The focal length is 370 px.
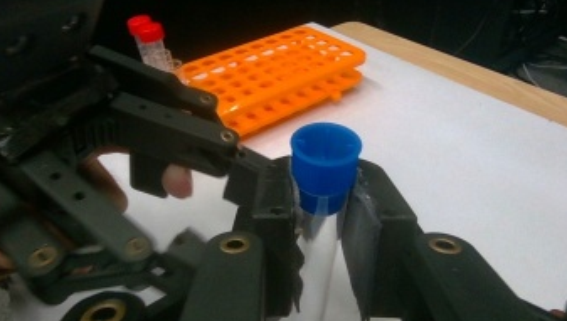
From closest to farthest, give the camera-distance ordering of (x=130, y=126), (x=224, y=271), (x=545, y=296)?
(x=224, y=271) → (x=130, y=126) → (x=545, y=296)

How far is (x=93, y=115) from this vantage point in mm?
134

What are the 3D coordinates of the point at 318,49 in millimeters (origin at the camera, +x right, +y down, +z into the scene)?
(42, -133, 442)

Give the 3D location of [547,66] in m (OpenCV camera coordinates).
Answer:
(1.254, -0.447, 1.738)

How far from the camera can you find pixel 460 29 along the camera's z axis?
4.798ft

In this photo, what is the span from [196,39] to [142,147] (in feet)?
3.626

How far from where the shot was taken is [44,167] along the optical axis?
11.4 cm

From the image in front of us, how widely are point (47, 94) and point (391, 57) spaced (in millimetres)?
469

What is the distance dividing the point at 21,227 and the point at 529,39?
2037mm

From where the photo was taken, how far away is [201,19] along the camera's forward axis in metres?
1.143

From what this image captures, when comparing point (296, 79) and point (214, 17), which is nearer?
point (296, 79)

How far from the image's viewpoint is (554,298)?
23.5cm

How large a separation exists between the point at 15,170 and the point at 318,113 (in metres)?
0.337

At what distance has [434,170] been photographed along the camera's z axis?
334 mm

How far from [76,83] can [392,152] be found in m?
0.291

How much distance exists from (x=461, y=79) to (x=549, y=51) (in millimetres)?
1785

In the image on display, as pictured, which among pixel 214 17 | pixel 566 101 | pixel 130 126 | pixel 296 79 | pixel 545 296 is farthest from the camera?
pixel 214 17

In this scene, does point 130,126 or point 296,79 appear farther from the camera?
point 296,79

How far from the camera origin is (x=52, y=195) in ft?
0.357

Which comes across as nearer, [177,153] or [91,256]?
[91,256]

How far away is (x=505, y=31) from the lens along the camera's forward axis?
148.1 cm

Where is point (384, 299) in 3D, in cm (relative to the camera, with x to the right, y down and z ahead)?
(2.1, 2.9, 7.4)

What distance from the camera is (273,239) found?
0.071m
